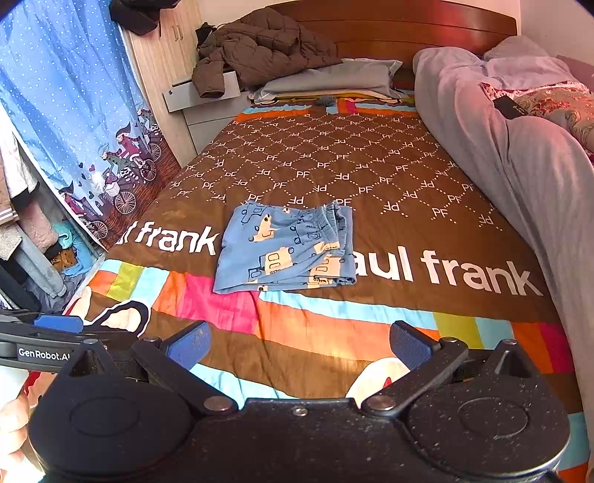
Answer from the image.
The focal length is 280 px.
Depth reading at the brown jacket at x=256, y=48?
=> 99.8 cm
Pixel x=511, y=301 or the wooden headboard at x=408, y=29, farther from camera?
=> the wooden headboard at x=408, y=29
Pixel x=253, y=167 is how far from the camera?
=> 68.5 cm
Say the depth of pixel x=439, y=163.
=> 61.2 cm
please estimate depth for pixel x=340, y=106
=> 100.6 cm
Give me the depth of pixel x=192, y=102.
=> 113.2 cm
